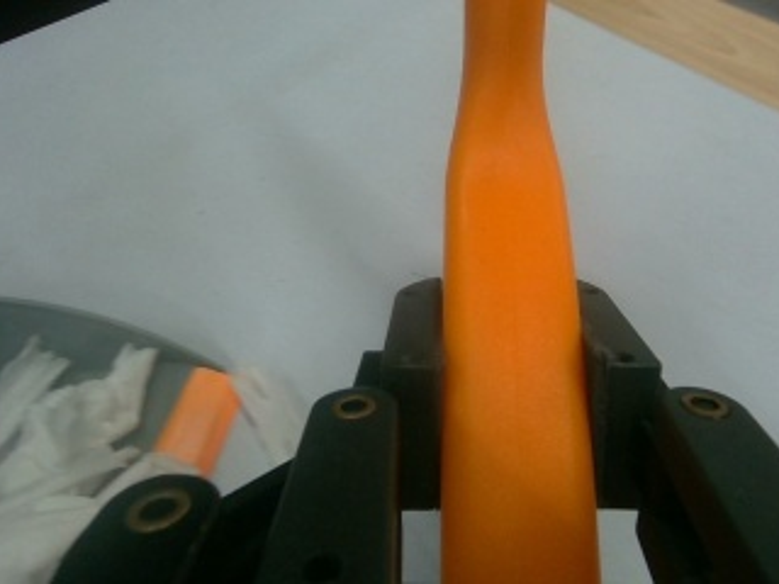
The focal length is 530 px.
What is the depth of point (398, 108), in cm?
24.4
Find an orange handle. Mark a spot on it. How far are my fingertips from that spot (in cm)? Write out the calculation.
Where the fingertips would meet: pixel (491, 322), depth ~ 11.2 cm
Orange handle: pixel (519, 504), depth ~ 7.3 cm
Forward = object depth - fingertip depth = 7.3 - 11.2 = -3.9 cm
Right of the fingertips ~ 0.1 cm
Down from the fingertips ~ 2.3 cm
Distance = sqrt(forward**2 + right**2 + down**2) = sqrt((-3.9)**2 + 0.1**2 + 2.3**2) = 4.5 cm
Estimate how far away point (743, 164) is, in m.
0.215
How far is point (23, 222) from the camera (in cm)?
21.9
